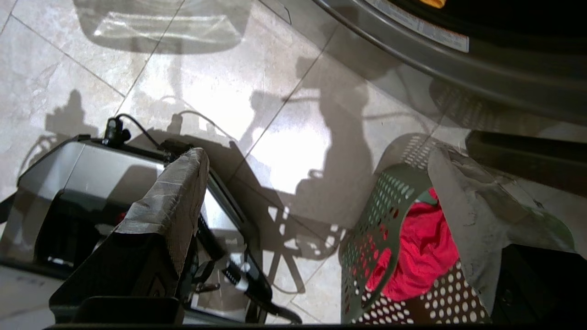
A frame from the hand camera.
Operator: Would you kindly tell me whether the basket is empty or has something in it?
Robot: It has something in it.
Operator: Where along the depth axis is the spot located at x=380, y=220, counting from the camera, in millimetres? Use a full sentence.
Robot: The camera is separated from the spot located at x=380, y=220 by 547 millimetres.
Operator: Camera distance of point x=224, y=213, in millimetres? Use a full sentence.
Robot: From the lens, point x=224, y=213 is about 541 millimetres away.
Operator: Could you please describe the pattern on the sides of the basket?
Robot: The sides of the basket are covered in rows of small holes.
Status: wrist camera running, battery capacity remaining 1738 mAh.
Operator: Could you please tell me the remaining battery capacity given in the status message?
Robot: The remaining battery capacity is 1738 mAh.
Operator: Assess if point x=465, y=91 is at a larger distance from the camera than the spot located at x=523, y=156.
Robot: No
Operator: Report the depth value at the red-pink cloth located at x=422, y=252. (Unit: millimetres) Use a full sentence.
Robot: The depth of the red-pink cloth located at x=422, y=252 is 675 millimetres.
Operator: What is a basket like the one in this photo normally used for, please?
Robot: Holding and carrying laundry.
